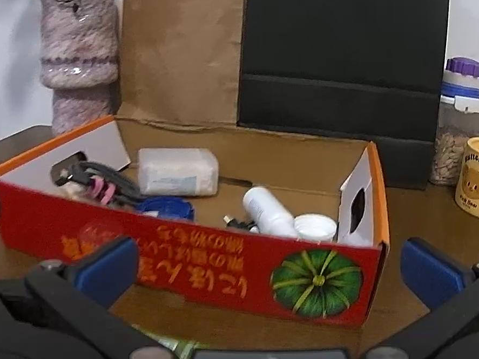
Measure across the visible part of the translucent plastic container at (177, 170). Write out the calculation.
Physical size ≈ 9.1 cm
Edge pixels: (137, 172), (218, 172)
Size in the image = 218 - 137 = 81 px
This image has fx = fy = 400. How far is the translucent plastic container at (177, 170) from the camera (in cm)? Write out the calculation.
Depth = focal length · physical size / size in the image = 400 · 9.1 / 81 = 44.9 cm
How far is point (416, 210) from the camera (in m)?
0.450
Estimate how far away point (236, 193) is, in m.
0.469
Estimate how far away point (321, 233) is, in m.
0.360
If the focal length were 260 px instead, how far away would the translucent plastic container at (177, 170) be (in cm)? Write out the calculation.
Depth = focal length · physical size / size in the image = 260 · 9.1 / 81 = 29.2 cm
